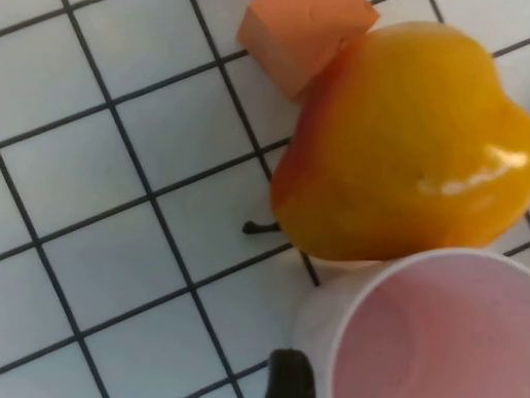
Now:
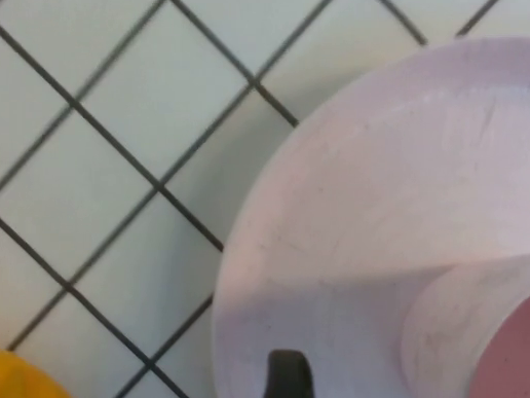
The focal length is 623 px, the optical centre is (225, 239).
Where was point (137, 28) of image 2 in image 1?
out of view
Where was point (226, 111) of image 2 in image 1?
out of view
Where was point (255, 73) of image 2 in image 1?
out of view
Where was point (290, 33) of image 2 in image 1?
out of view
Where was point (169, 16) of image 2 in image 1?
out of view
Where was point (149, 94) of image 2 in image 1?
out of view
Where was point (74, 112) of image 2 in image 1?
out of view
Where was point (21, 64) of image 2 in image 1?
out of view
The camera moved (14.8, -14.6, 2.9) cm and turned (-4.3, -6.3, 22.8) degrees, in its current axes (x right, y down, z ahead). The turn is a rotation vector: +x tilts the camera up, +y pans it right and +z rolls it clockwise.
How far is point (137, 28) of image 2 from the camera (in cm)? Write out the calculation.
Same point in image 1: out of view, so can't triangulate
Estimated depth ≈ 25.5 cm
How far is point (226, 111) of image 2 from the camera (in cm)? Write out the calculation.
Same point in image 1: out of view, so can't triangulate
Estimated depth ≈ 25.7 cm
